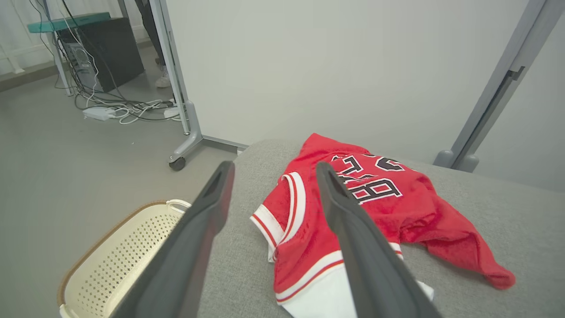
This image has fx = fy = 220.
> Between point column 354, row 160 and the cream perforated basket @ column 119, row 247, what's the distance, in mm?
roughly 629 millimetres
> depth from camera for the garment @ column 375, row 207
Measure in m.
0.278 metres or so.
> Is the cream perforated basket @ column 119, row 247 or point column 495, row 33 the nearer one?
Going with point column 495, row 33.
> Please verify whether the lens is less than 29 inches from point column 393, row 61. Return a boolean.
True
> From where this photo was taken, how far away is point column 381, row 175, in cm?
I'd estimate 29.9 centimetres.
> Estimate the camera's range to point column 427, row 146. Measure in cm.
I'd estimate 67.3 centimetres.
